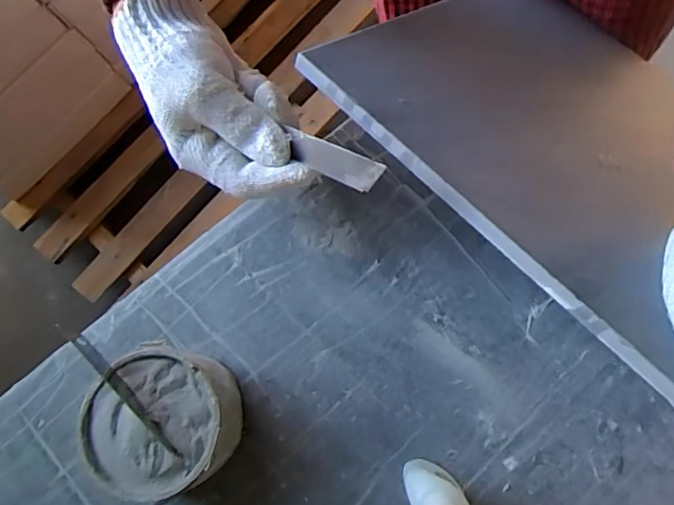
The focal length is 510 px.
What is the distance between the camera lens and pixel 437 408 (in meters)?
0.32

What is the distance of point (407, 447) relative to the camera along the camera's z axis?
0.32 m

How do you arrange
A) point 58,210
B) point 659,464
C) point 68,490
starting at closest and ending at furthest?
1. point 659,464
2. point 68,490
3. point 58,210

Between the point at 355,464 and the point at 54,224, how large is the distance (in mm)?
970

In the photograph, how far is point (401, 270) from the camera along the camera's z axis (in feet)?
1.14

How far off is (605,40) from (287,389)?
40.9 centimetres

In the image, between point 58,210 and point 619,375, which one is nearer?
point 619,375

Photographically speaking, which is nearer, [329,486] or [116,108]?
[329,486]

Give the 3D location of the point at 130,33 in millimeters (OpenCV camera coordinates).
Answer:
(-117, -125, 303)

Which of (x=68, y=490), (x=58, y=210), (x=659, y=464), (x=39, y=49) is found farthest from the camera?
(x=58, y=210)

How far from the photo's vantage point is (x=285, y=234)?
367mm

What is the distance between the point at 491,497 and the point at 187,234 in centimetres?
79.8

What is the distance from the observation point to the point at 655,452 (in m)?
0.29

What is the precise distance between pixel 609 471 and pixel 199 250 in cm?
30.5

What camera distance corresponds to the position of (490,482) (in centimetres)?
30.6

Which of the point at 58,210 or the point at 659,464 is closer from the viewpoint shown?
the point at 659,464

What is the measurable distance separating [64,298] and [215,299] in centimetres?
102.3

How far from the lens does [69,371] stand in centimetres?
37.2

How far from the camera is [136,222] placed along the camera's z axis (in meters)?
1.03

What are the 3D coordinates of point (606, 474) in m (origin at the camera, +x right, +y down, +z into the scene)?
(0.164, 0.135, 0.297)

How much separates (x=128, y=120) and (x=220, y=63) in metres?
0.90

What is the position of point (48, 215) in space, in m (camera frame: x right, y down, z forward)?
(-0.585, -0.075, 1.093)

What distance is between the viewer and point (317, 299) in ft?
1.15
